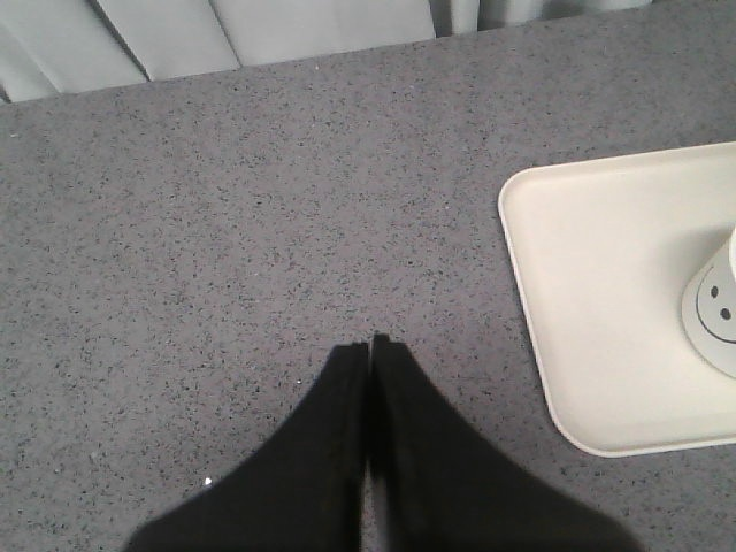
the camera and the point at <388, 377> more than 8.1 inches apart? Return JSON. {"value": false}
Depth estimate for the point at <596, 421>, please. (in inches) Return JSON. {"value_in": 14.6}
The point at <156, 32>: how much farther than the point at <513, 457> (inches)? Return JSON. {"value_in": 5.3}
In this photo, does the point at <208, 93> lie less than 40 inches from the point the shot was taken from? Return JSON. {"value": true}
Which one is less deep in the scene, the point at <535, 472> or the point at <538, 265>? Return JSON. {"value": "point at <535, 472>"}
